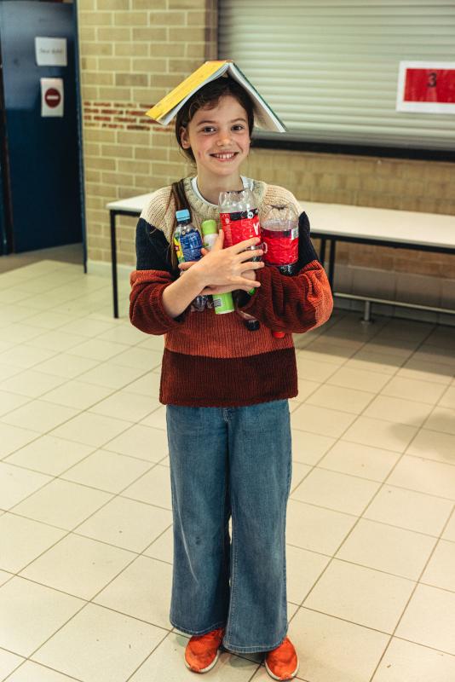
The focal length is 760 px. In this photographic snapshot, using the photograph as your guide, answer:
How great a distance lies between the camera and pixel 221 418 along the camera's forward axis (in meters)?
2.03

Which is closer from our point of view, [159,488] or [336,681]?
[336,681]

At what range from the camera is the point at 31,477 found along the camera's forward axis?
3.40 meters

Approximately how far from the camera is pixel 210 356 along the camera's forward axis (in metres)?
1.97

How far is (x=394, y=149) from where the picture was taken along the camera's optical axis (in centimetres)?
539

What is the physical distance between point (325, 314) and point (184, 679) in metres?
1.20

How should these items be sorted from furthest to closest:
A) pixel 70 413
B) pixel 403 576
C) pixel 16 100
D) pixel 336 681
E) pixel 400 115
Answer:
pixel 16 100 > pixel 400 115 > pixel 70 413 > pixel 403 576 > pixel 336 681

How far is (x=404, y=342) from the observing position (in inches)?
205

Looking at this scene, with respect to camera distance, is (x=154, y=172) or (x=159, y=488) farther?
(x=154, y=172)

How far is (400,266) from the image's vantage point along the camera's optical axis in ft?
18.6

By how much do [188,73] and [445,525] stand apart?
4.13 m

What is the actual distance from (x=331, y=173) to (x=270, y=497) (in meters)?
4.04

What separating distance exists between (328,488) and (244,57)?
12.4ft

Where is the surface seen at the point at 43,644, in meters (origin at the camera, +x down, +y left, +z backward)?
(0.96, 0.58, -2.41)

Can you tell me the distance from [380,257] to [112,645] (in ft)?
13.0

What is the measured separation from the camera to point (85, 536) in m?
2.98

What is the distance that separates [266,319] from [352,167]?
13.2 feet

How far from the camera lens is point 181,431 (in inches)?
80.9

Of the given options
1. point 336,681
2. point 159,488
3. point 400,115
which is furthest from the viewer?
point 400,115

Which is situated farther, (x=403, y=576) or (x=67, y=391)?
(x=67, y=391)

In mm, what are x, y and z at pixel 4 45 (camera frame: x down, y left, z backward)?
(-2677, 2020, -6910)

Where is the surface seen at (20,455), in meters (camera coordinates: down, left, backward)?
(0.54, 0.98, -3.60)

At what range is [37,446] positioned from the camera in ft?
12.1
